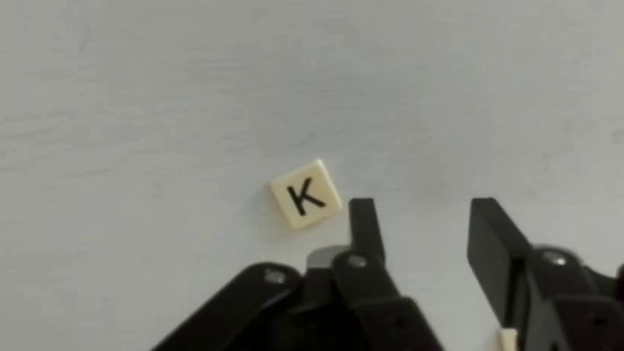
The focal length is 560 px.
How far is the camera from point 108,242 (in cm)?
19.0

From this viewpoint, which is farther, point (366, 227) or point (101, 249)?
point (101, 249)

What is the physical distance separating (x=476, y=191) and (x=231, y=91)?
0.287 feet

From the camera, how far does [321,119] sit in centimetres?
17.9

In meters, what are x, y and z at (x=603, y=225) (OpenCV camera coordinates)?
(0.101, 0.017, 0.192)

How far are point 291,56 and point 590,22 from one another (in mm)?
93

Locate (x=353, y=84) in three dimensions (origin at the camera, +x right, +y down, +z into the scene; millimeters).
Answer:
(13, -29, 176)

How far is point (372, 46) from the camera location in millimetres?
172

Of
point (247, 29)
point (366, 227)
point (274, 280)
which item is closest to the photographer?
point (274, 280)

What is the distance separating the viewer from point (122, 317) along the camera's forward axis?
0.199 m

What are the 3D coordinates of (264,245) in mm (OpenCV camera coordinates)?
(-16, 24, 192)

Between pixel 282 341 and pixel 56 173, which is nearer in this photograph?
pixel 282 341

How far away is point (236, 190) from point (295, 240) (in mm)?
27

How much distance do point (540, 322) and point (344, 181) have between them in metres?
0.086

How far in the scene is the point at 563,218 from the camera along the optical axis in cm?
19.1

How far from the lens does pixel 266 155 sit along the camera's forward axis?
0.182 m

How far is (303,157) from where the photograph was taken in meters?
0.183

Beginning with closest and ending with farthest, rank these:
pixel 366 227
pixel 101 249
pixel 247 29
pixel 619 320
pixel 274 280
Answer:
pixel 619 320 < pixel 274 280 < pixel 366 227 < pixel 247 29 < pixel 101 249

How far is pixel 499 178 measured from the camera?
7.33 inches

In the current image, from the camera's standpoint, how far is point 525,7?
0.170 metres

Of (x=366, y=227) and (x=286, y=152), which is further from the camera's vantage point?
(x=286, y=152)

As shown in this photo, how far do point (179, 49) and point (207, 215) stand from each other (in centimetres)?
5.5

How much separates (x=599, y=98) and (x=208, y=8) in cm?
12.7
